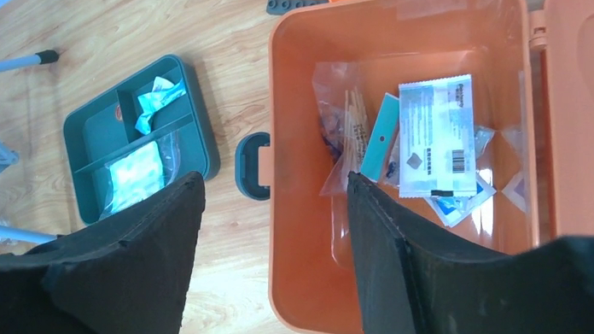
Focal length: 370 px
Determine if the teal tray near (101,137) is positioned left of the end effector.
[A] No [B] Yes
B
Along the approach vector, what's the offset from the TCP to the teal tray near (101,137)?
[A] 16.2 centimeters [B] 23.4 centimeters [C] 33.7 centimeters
B
